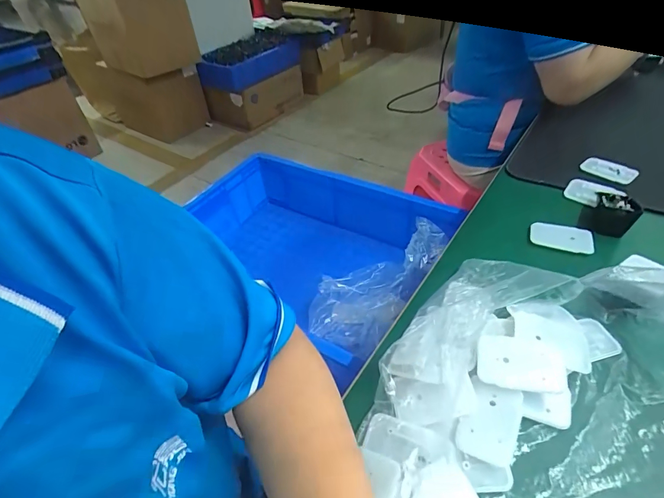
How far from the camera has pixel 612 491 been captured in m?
0.27

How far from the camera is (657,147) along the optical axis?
1.873 ft

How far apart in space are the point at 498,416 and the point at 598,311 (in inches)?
6.83

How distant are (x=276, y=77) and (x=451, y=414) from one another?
2.05 m

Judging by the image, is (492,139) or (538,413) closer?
(538,413)

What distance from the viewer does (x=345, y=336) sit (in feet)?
2.20

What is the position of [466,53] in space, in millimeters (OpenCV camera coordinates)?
(285, -413, 778)

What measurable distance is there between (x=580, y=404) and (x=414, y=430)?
0.482 feet

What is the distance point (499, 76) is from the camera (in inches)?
29.46

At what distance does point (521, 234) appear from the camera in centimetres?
47.0

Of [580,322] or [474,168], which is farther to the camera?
[474,168]

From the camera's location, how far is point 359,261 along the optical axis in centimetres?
87.7

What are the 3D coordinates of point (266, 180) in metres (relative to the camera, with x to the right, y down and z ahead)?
(-0.160, -0.167, 0.890)

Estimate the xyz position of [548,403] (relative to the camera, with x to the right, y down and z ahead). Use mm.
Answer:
(185, 132, 315)

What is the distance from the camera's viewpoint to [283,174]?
2.890 ft

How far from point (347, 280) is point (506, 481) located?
44.0cm

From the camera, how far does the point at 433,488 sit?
0.904 feet

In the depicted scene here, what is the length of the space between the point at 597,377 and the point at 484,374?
111 millimetres

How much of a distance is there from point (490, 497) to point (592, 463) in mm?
86

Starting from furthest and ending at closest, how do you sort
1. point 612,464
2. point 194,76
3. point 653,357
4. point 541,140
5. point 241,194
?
point 194,76, point 241,194, point 541,140, point 653,357, point 612,464

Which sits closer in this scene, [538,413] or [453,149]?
[538,413]

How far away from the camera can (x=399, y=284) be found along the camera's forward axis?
568 millimetres

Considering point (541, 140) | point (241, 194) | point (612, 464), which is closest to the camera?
point (612, 464)
